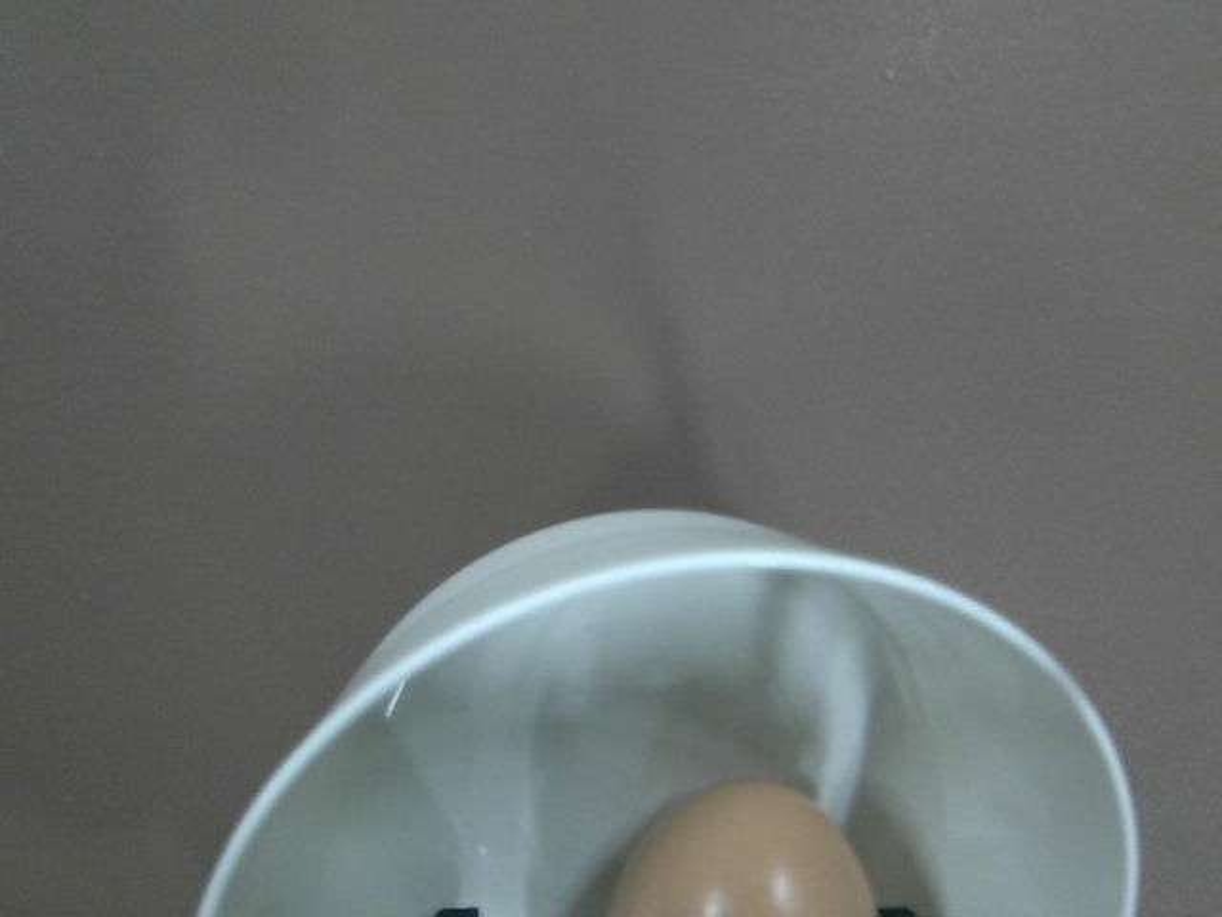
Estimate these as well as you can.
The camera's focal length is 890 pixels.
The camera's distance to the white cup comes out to 6.6 inches.
